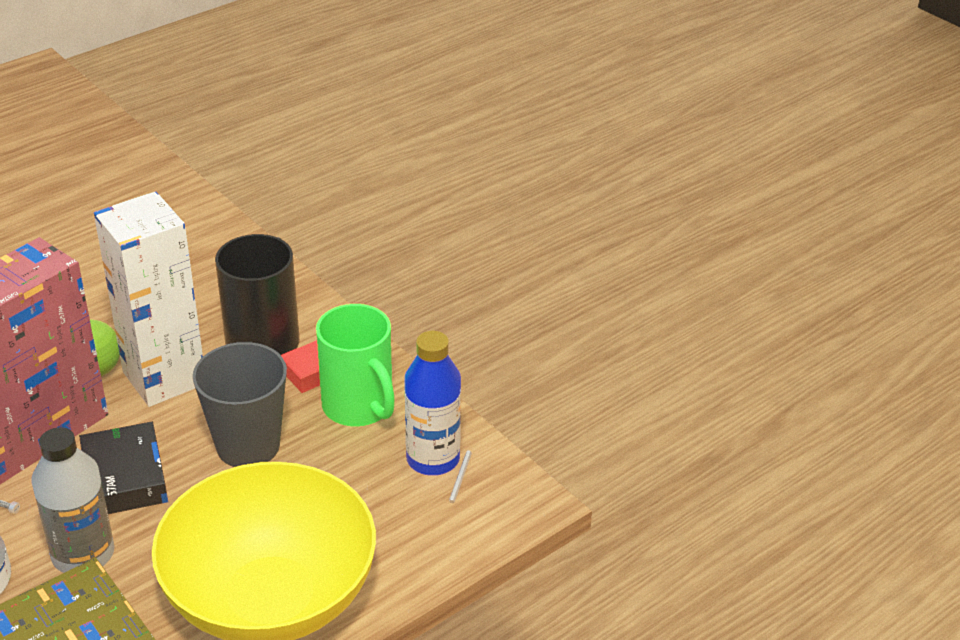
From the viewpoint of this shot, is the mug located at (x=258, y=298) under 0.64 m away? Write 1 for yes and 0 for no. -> 0
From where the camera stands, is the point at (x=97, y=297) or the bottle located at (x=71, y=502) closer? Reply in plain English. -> Of the point at (x=97, y=297) and the bottle located at (x=71, y=502), the camera is closer to the bottle located at (x=71, y=502).
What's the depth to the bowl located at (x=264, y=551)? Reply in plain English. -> The distance from the camera to the bowl located at (x=264, y=551) comes out to 1.36 m.
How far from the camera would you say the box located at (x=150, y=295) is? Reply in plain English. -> The distance between the lens and the box located at (x=150, y=295) is 1.44 m.
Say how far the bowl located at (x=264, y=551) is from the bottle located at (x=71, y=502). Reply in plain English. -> From the bowl located at (x=264, y=551) to the bottle located at (x=71, y=502) it is 0.18 m.
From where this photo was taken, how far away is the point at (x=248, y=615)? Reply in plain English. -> Measured from the camera, the point at (x=248, y=615) is 1.30 m away.
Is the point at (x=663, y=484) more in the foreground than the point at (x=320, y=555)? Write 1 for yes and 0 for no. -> 0
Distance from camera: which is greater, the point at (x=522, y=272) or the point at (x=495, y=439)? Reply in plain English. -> Comparing the point at (x=495, y=439) and the point at (x=522, y=272), the more distant object is the point at (x=522, y=272).
